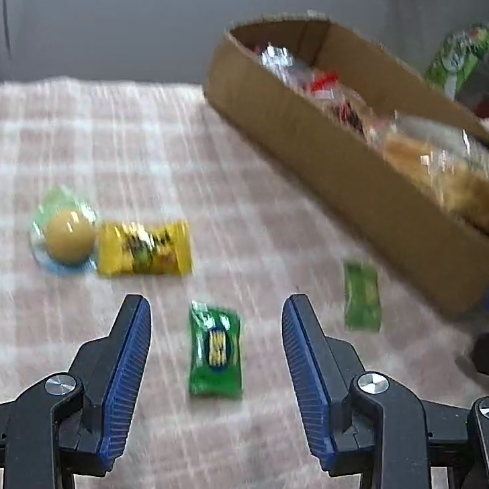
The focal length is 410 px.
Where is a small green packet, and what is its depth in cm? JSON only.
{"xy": [215, 327], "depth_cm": 18.3}
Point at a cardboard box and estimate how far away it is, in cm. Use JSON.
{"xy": [450, 260], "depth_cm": 21.0}
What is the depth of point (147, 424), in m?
0.15
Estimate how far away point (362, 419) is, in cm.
6.8
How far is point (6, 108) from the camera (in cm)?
24.7
